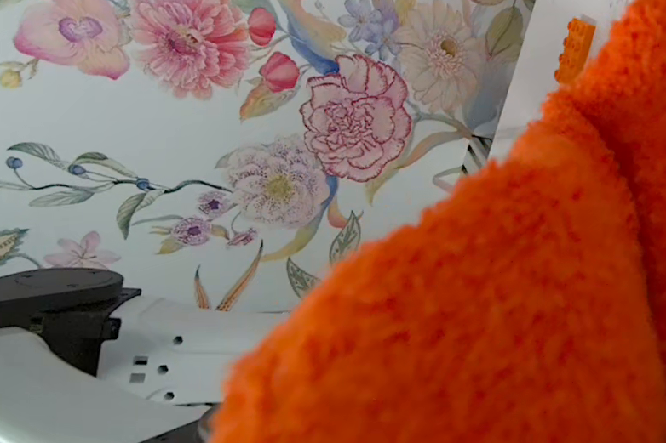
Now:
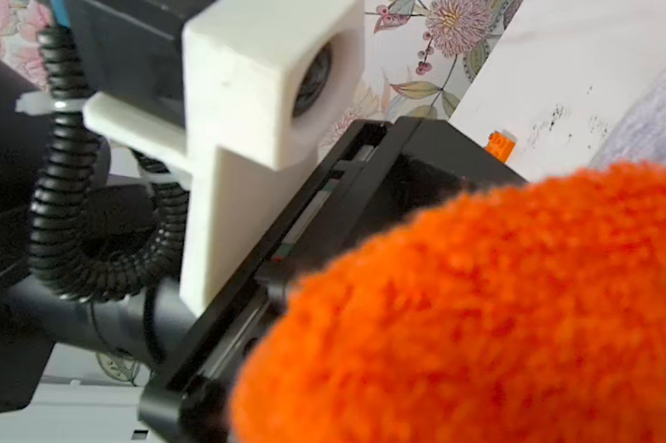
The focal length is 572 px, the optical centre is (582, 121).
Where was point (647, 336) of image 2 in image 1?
moved
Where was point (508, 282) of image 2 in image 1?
moved
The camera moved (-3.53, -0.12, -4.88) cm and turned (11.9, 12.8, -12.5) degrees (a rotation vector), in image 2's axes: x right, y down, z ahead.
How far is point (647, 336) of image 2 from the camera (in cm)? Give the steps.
In image 1: it moved, so can't triangulate
Depth ≈ 6.2 cm
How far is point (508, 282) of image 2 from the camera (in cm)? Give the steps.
In image 1: it moved, so can't triangulate
Depth ≈ 6.0 cm
